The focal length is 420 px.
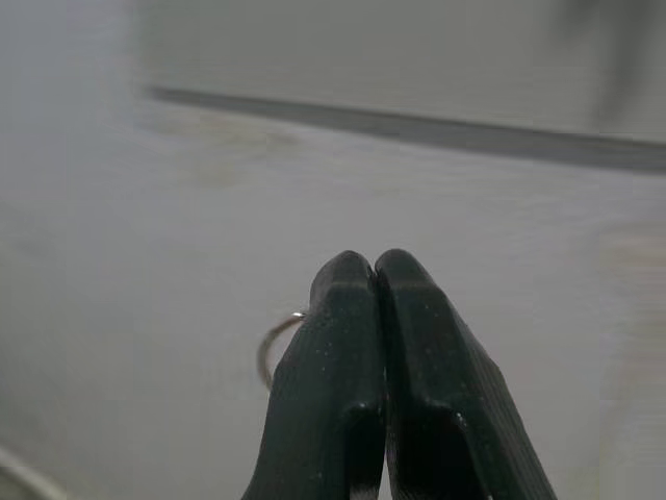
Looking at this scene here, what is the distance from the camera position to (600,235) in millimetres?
188

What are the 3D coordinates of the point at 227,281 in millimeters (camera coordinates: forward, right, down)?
(320, -81, 28)

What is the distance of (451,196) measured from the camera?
214 millimetres

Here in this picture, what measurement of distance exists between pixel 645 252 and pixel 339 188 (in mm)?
150

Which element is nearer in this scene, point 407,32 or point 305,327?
point 305,327

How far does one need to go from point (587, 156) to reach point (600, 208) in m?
0.024

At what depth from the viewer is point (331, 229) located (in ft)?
0.845

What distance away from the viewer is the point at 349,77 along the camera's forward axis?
0.213m

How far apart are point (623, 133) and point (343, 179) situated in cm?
13.2

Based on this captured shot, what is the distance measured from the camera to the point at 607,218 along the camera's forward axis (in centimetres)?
18.4

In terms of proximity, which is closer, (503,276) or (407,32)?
(407,32)

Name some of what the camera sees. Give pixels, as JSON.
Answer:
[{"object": "key ring", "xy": [274, 344]}]

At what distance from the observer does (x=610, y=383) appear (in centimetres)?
21.1

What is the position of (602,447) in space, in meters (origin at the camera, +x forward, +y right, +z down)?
(0.226, 0.144, 0.109)

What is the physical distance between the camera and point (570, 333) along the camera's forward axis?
21.0 centimetres

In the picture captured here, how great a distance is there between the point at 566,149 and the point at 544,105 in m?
0.021

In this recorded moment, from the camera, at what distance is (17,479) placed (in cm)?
82.9

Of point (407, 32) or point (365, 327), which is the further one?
point (407, 32)
